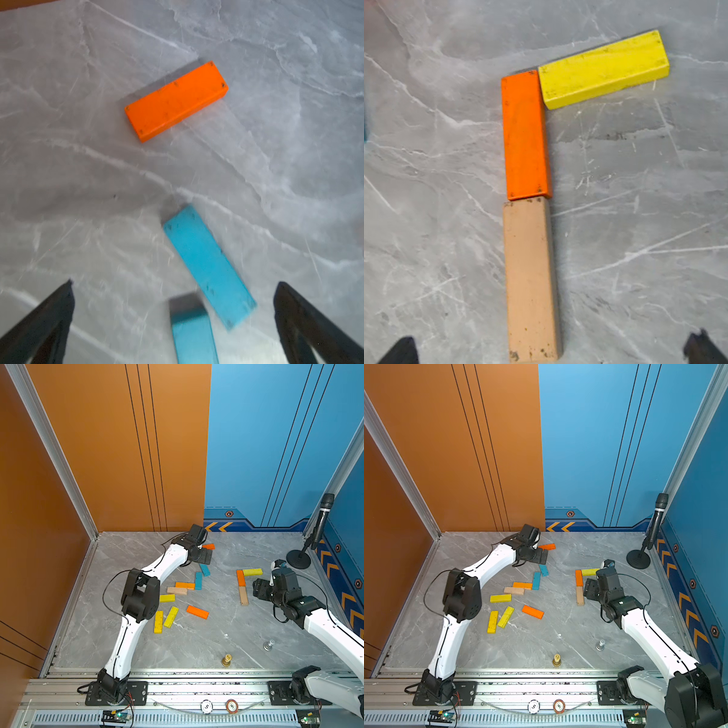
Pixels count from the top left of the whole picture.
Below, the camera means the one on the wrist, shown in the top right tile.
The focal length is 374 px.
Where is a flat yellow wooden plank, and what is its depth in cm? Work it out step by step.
Location: (602, 68)
Opposite edges: (542, 89), (665, 52)
Size in pixels = sqrt((665 - 542)^2 + (89 - 52)^2) = 128 px
Actual size ≈ 9.0 cm
Depth = focal length * actual size / size in pixels = 374 * 9.0 / 128 = 26.3 cm
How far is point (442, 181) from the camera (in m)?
0.285
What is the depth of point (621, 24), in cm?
29.4
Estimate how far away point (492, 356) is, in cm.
23.4
